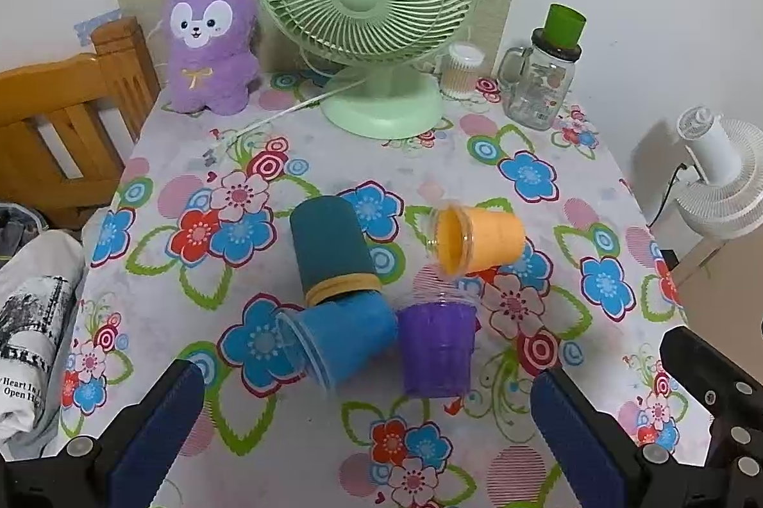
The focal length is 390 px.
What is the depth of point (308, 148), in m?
0.477
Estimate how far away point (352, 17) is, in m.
0.317
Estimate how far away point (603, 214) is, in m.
0.446
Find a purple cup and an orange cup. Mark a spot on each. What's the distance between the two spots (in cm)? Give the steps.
Purple cup: pixel (433, 331), depth ≈ 29.1 cm
Orange cup: pixel (469, 239), depth ≈ 33.6 cm
Gap in the image plane ≈ 8.1 cm
Depth gap = 33.6 - 29.1 = 4.5 cm
Straight-line distance = sqrt(gap in the image plane^2 + depth gap^2) = sqrt(8.1^2 + 4.5^2) = 9.3 cm
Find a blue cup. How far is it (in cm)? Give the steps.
Pixel: (330, 340)
Opposite edges: (331, 298), (350, 376)
Size in pixels = sqrt((350 - 331)^2 + (376 - 298)^2) = 80 px
Real size ≈ 6.2 cm
Distance = focal length * real size / size in pixels = 390 * 6.2 / 80 = 30.2 cm
